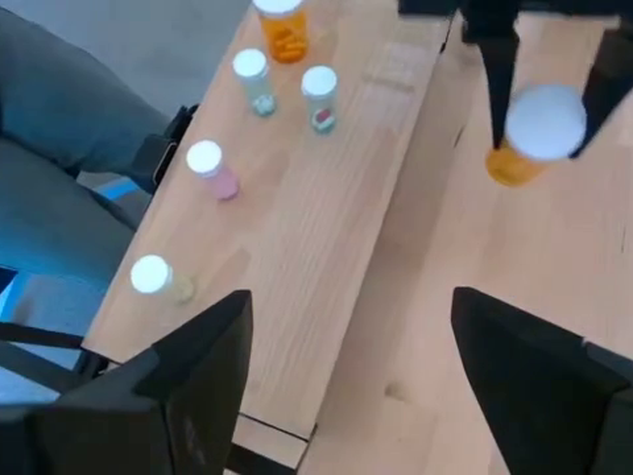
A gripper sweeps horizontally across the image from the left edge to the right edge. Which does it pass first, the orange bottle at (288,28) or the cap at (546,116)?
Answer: The orange bottle
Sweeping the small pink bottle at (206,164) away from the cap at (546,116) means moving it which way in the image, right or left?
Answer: Left
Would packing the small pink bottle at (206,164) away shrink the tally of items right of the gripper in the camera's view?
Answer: No
